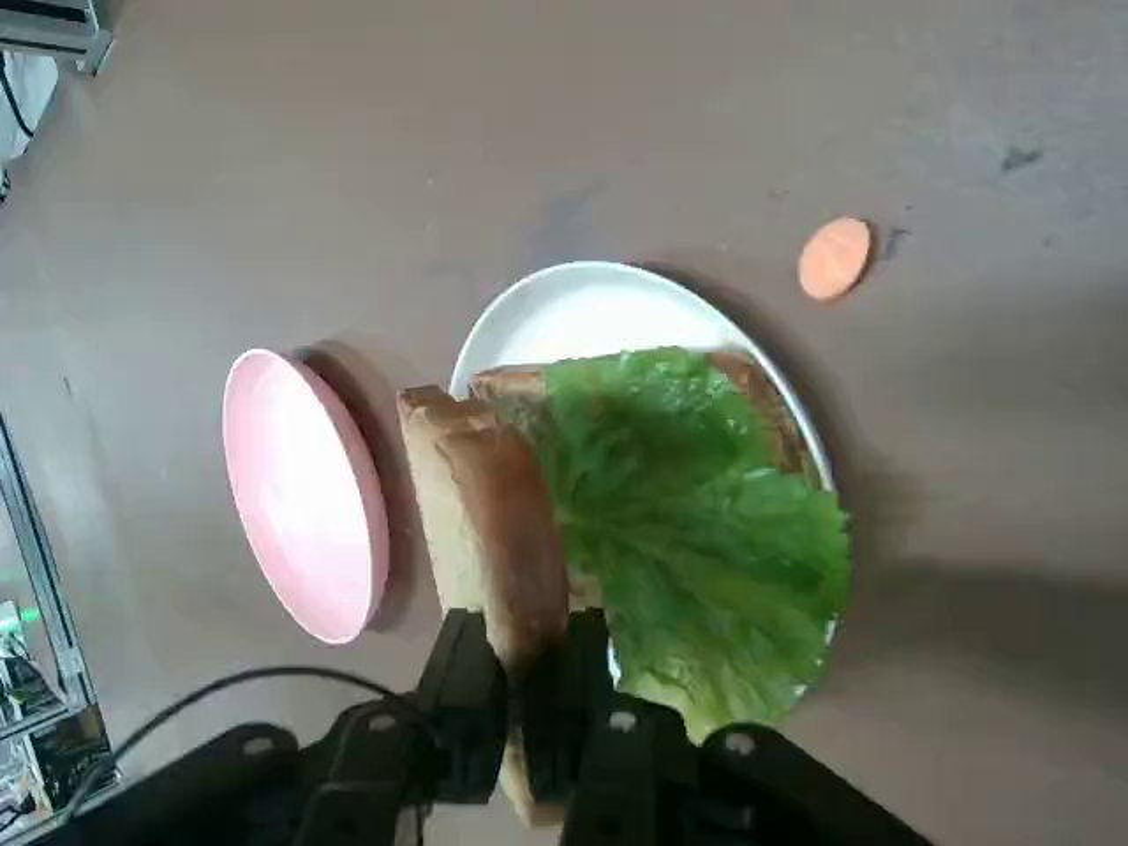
- To pan the camera from the green lettuce leaf at (718, 556) toward the bread slice at (496, 547), which way should it not turn, right or left?
- Right
- Would it be correct to say the bread slice at (496, 547) sits farther from the lens than the green lettuce leaf at (718, 556)?
- No
- Suppose a straight sweep across the picture passes the bread slice at (496, 547) and then the green lettuce leaf at (718, 556). Does it end on the right or left side?
- Right
